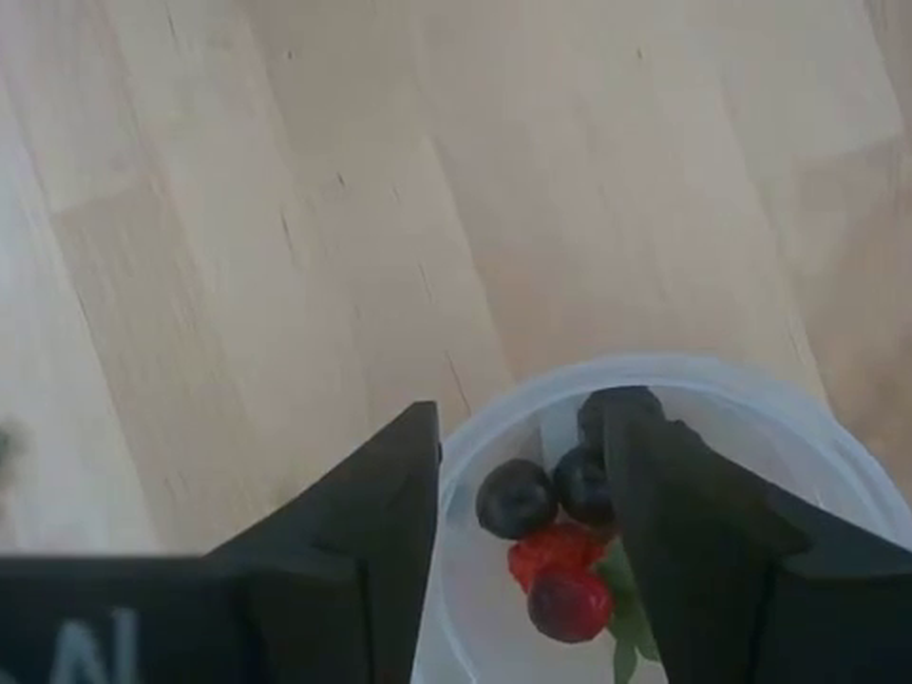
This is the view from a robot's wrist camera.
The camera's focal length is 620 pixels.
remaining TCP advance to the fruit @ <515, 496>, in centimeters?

5.5 centimeters

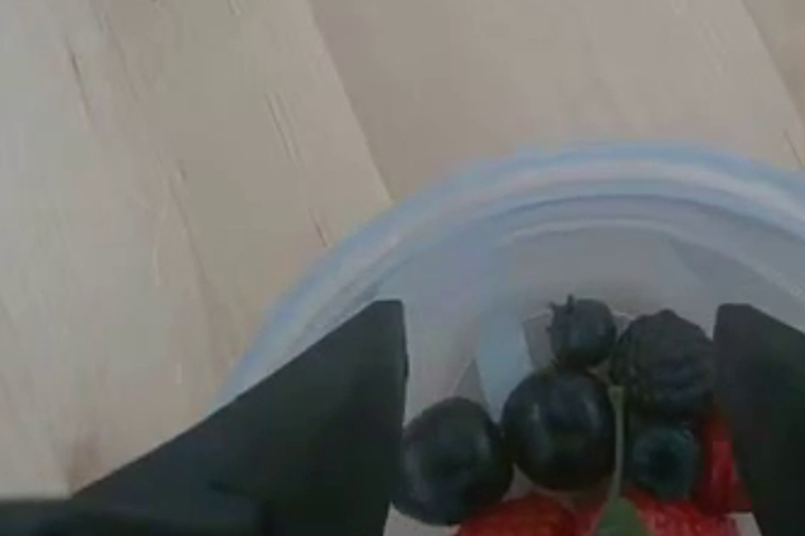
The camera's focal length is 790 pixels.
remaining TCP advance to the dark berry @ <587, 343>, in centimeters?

3.7 centimeters

